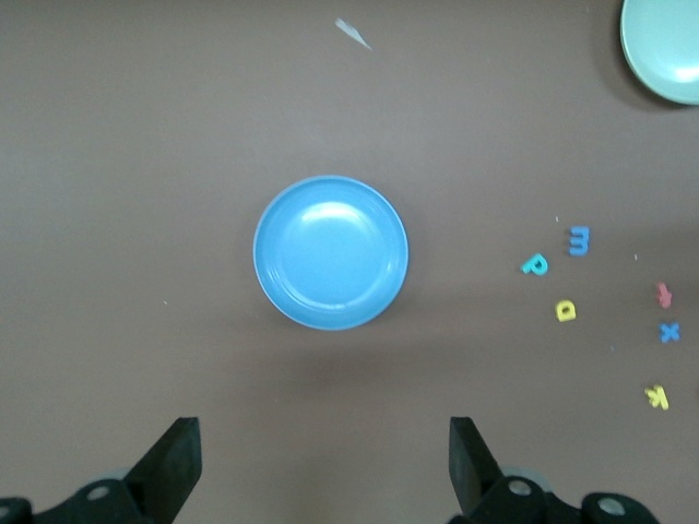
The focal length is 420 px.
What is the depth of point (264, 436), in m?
0.599
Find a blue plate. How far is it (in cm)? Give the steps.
Position in the image: (331, 240)
Edges: (253, 252), (407, 252)
Size in the image = 407 − 253 = 154 px
Actual size ≈ 19.7 cm
Distance = focal length × actual size ÷ size in the image = 420 × 19.7 ÷ 154 = 53.7 cm
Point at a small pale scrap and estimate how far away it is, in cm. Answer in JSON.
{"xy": [351, 32], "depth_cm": 52.9}
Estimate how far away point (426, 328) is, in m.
0.579
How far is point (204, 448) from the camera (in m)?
0.601
